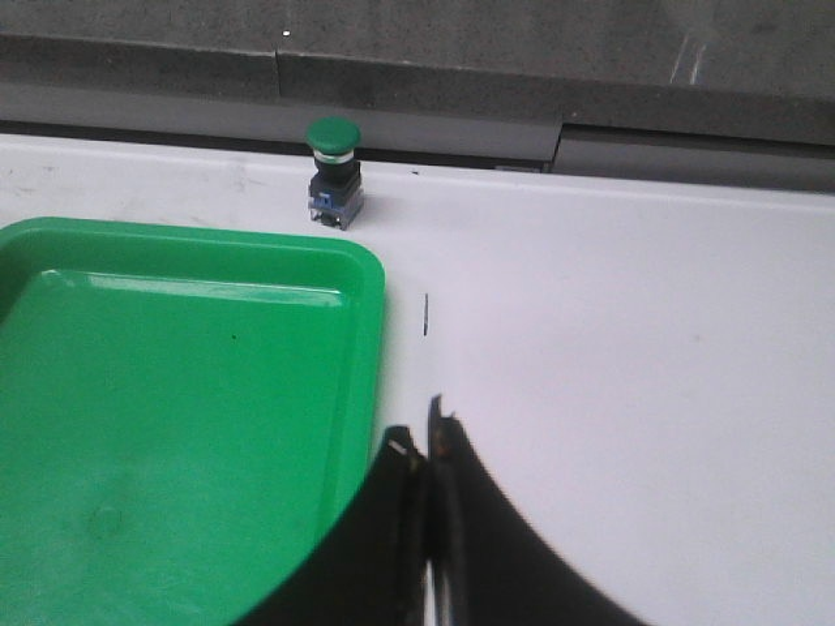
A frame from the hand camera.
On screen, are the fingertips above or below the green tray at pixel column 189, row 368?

Below

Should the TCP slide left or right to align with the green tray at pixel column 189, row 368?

Left

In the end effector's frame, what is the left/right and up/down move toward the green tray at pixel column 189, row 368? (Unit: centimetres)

Left 14.2 centimetres, down 10.8 centimetres

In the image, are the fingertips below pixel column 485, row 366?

Yes

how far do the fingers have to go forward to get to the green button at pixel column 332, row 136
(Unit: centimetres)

35.3 centimetres

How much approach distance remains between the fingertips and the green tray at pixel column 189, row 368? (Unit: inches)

10.0 inches

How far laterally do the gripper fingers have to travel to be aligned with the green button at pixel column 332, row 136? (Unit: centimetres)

Left 6.1 centimetres

